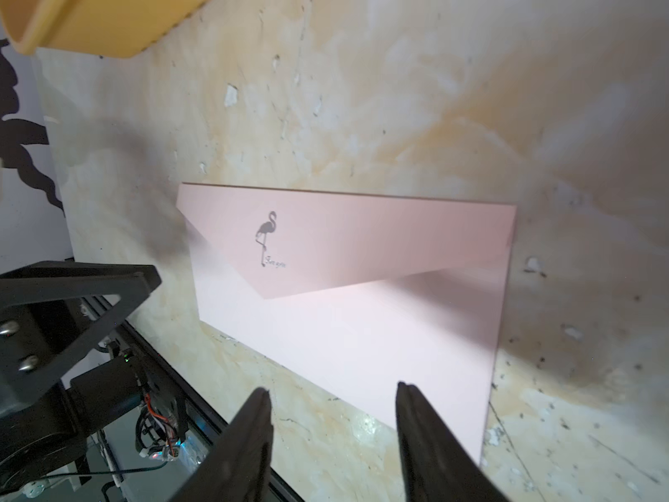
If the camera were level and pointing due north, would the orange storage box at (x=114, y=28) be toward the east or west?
west
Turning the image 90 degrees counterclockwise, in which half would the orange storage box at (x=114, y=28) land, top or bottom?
bottom
